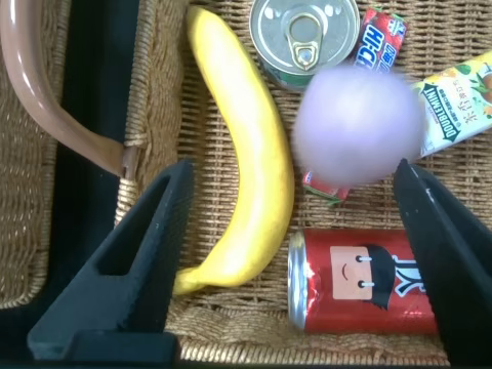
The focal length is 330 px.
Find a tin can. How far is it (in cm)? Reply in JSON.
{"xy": [304, 35], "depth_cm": 18.0}
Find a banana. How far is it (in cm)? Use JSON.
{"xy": [245, 153], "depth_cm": 19.8}
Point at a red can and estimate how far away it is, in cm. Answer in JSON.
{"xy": [394, 311], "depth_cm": 16.6}
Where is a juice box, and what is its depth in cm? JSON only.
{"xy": [476, 96], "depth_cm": 18.6}
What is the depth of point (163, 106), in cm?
18.7
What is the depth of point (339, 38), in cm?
17.7
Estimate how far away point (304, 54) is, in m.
0.181
